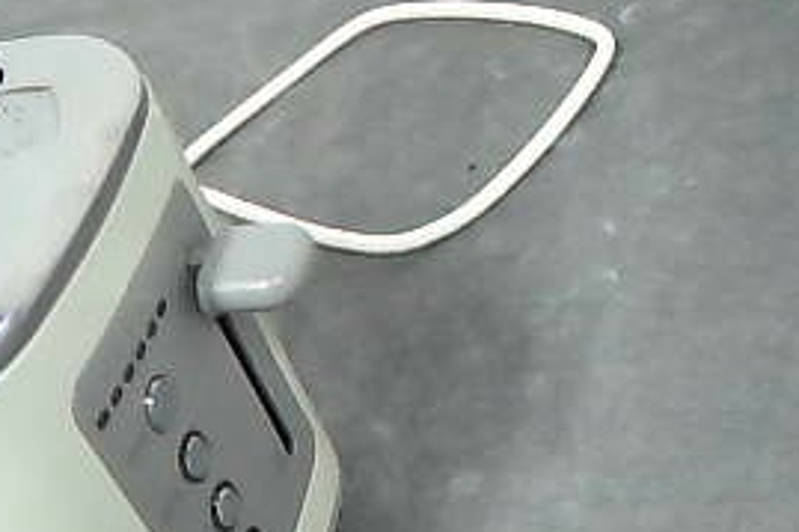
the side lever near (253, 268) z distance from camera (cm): 34.0
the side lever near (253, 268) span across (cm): 2.9
